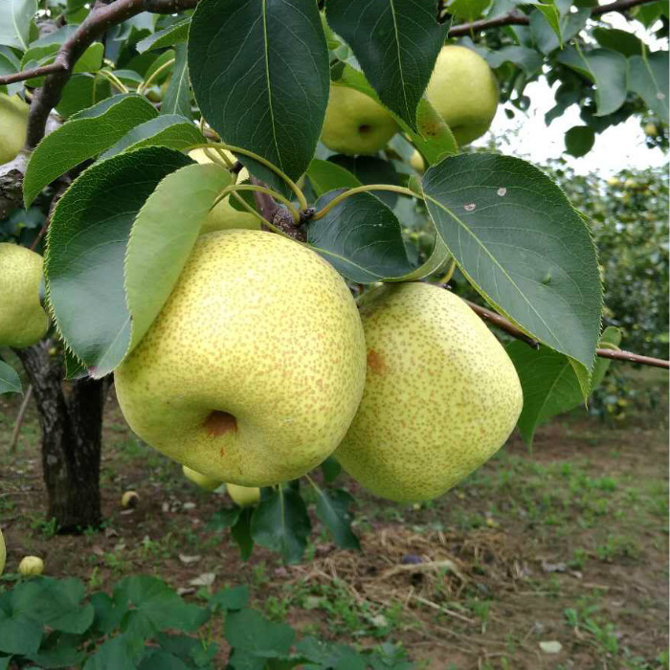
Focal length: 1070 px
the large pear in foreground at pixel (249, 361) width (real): 9.5 cm
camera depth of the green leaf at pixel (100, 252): 40.9 cm
